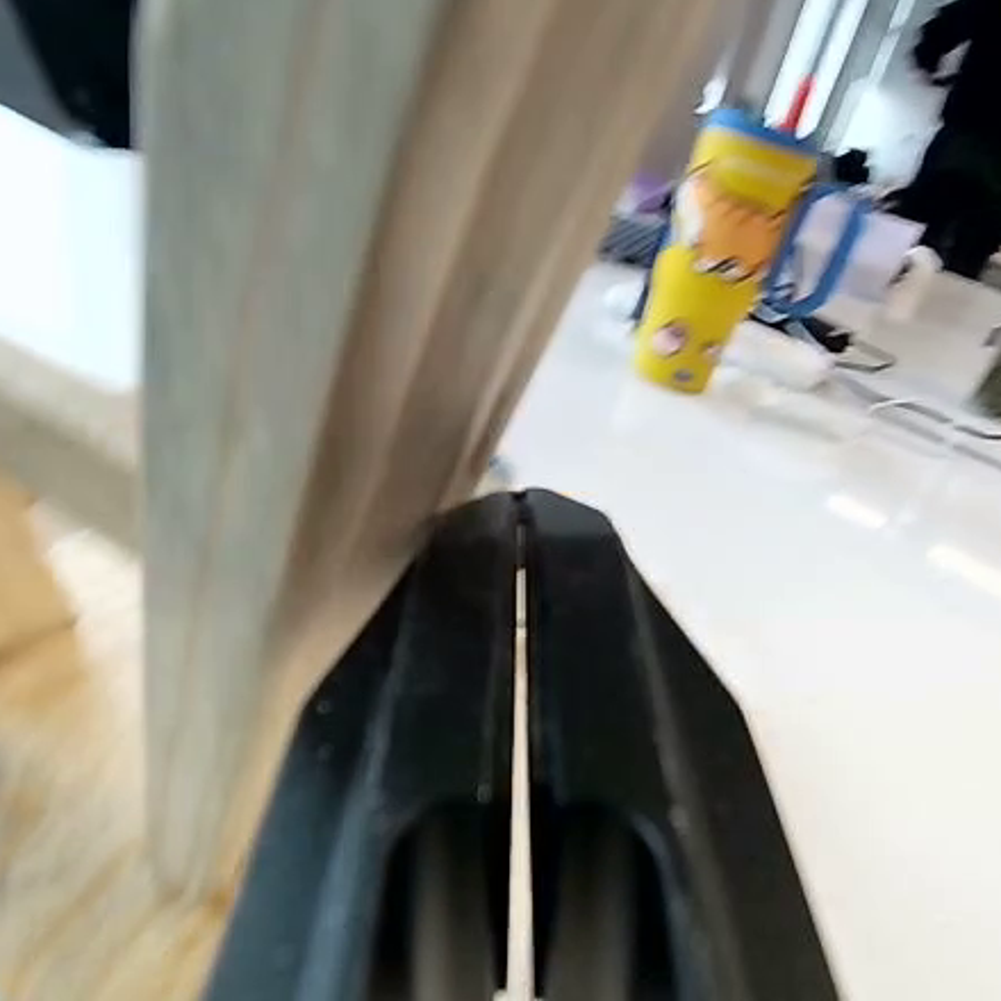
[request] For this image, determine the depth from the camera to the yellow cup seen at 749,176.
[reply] 18.9 inches from the camera.
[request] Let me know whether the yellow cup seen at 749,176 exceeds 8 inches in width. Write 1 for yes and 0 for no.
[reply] 0
